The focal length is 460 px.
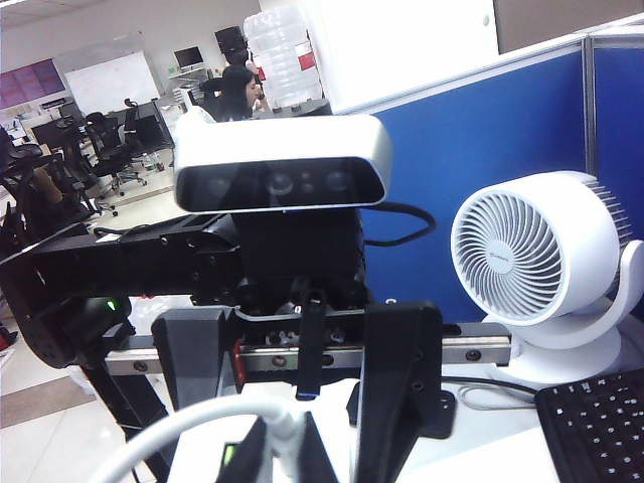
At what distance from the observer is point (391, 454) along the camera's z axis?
15.2cm

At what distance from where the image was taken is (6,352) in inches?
106.92

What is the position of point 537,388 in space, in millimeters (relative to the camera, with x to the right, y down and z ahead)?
(294, 209, 644)

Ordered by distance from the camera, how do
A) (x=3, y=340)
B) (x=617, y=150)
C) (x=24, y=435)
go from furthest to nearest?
(x=3, y=340) > (x=24, y=435) > (x=617, y=150)

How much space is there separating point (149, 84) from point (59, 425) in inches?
154.72

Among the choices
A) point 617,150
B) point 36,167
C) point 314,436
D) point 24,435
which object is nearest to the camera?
point 314,436

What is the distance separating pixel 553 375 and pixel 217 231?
0.552 metres

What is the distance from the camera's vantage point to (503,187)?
60.0 centimetres

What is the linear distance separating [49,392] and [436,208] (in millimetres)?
2270

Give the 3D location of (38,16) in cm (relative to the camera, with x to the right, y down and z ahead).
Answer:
(-287.9, -222.5, 454.5)

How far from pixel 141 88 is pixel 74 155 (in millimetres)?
1125

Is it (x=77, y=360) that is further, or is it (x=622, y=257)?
(x=622, y=257)

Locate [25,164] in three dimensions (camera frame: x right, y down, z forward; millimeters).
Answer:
(-2162, -540, 3287)

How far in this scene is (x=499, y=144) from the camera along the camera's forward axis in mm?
719

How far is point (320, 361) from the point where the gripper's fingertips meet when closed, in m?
0.091

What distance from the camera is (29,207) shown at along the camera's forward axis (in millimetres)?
3202

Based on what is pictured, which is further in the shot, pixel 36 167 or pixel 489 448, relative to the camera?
pixel 36 167

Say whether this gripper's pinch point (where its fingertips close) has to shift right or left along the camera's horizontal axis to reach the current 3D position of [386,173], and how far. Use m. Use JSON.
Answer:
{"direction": "right", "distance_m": 0.029}

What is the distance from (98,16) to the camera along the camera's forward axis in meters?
4.645

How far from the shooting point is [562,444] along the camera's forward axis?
1.708ft

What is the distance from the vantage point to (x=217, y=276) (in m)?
0.310

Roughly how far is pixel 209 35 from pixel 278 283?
5318mm

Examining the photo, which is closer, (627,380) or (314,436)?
(314,436)

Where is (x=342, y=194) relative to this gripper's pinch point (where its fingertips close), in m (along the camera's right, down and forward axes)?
(0.014, -0.053, 0.060)

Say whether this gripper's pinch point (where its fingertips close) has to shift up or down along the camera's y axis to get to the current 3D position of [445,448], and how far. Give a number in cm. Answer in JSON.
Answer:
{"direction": "down", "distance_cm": 25.3}

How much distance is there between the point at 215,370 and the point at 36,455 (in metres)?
2.188

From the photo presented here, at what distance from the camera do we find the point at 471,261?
67.2 cm
